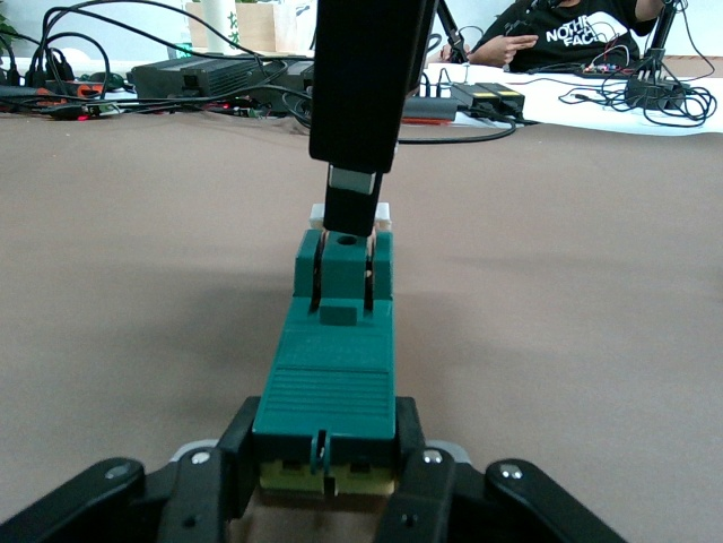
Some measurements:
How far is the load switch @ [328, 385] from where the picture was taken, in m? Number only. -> 0.143
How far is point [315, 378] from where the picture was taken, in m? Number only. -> 0.146
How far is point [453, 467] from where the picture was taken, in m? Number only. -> 0.113
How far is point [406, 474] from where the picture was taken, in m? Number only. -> 0.110
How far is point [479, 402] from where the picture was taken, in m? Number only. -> 0.176
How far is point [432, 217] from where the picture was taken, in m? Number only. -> 0.329
